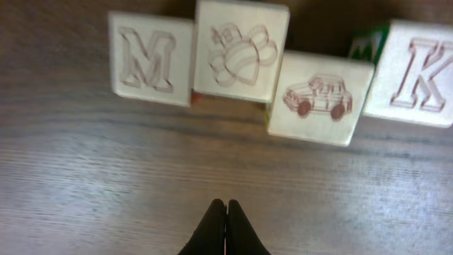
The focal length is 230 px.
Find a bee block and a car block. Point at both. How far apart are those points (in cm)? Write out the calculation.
Bee block: at (241, 48), depth ≈ 7.8 cm
Car block: at (320, 99), depth ≈ 8.1 cm
Gap across the image ≈ 3.3 cm
Depth gap = 8.1 - 7.8 = 0.3 cm
Total distance = √(gap across the image² + depth gap²) = √(3.3² + 0.3²) = 3.3 cm
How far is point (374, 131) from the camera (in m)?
0.11
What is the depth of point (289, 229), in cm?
13.6
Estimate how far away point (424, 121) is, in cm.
7.8
